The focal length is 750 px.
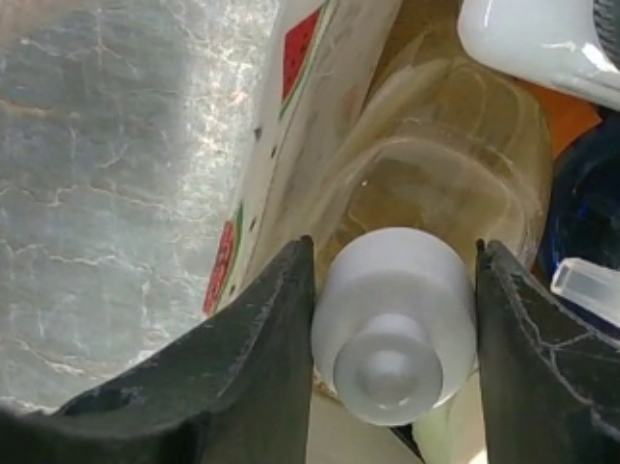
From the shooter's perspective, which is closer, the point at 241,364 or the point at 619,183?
the point at 241,364

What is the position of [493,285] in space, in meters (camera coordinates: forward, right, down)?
(0.120, 0.030, 0.009)

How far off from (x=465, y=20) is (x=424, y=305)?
2.04 inches

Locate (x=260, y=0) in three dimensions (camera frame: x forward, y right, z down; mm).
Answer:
(296, -19, -91)

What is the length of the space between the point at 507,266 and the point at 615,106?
3.5cm

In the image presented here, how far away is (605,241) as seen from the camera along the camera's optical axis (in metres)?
0.158

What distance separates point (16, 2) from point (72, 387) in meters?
0.323

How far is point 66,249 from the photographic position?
0.353 metres

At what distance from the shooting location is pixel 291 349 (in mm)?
111

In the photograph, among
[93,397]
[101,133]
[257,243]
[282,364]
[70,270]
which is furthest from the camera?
[70,270]

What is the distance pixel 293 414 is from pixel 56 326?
0.280 metres

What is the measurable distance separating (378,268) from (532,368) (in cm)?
5.2

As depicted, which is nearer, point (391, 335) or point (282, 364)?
point (282, 364)

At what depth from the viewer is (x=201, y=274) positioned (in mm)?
345

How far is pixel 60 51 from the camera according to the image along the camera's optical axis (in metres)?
0.320

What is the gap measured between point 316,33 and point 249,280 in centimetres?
6.7

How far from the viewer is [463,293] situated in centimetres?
13.9

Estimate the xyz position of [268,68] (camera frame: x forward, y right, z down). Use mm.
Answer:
(151, -8, -33)

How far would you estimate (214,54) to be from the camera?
1.009 ft

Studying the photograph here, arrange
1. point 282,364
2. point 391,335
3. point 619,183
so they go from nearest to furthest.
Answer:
point 282,364 < point 391,335 < point 619,183

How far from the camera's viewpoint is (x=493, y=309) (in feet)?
0.387

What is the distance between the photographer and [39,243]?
355 mm

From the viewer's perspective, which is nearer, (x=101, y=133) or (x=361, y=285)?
(x=361, y=285)
